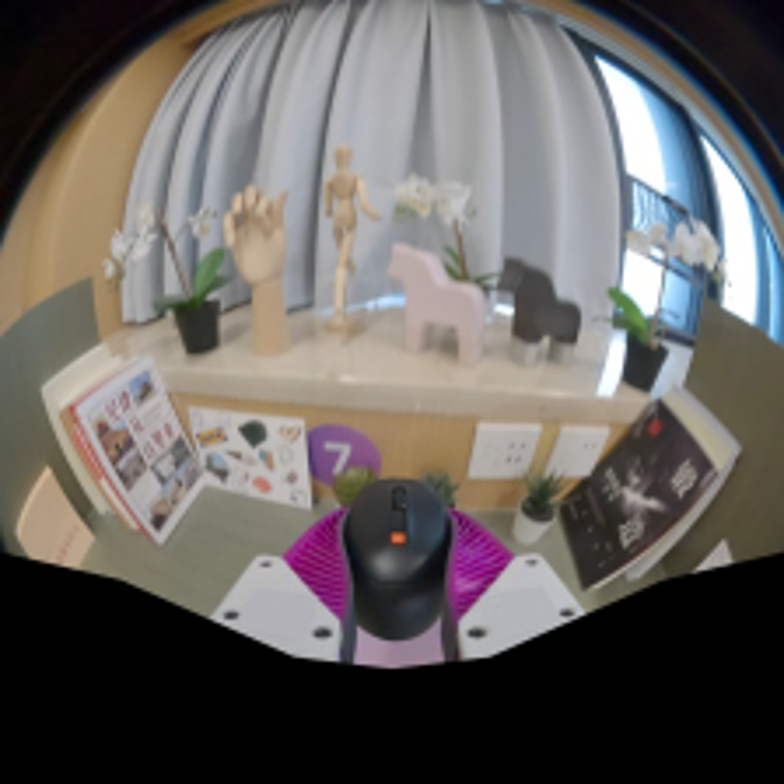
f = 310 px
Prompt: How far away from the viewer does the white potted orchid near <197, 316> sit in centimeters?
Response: 40.6

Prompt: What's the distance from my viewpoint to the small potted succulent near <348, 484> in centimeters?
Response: 38.2

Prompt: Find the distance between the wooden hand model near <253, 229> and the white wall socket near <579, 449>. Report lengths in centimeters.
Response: 55.2

